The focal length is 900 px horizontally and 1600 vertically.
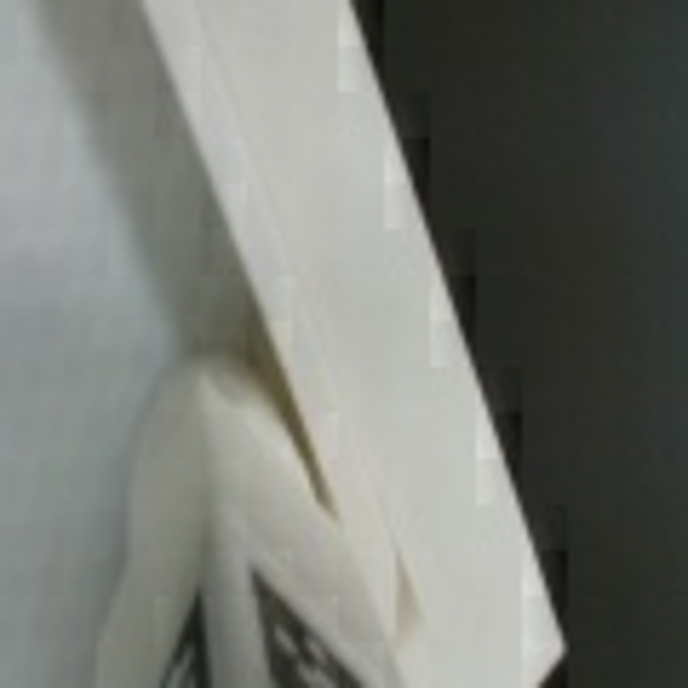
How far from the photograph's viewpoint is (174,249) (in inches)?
6.71

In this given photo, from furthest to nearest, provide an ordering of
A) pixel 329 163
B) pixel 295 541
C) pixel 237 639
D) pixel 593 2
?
pixel 593 2 → pixel 329 163 → pixel 295 541 → pixel 237 639

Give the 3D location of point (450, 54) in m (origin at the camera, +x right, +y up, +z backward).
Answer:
(0.020, 0.032, -0.183)

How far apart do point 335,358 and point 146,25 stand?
0.162 ft

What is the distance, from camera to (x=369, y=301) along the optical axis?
0.16 meters

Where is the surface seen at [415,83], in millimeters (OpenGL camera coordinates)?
(14, 29, -182)

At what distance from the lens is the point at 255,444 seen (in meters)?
0.14

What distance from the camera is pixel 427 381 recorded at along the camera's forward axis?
16.0 cm

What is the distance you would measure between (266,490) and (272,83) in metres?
0.04

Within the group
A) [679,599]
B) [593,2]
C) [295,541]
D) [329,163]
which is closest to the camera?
[295,541]

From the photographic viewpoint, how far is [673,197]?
0.20 meters

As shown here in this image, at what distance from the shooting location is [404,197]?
15.6cm

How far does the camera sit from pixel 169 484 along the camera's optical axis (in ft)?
0.47

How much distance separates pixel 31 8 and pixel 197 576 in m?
0.08

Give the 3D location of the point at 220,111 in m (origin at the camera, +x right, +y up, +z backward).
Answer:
(-0.020, 0.021, -0.145)

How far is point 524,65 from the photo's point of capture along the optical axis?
0.613 ft

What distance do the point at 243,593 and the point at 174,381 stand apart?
0.07 metres

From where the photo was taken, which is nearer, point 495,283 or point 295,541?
point 295,541

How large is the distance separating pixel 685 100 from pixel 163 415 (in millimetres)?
113

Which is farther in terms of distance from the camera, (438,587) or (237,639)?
(438,587)

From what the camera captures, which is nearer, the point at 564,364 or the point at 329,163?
the point at 329,163

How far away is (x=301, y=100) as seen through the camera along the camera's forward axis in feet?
0.49

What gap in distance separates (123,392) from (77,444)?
0.034 ft
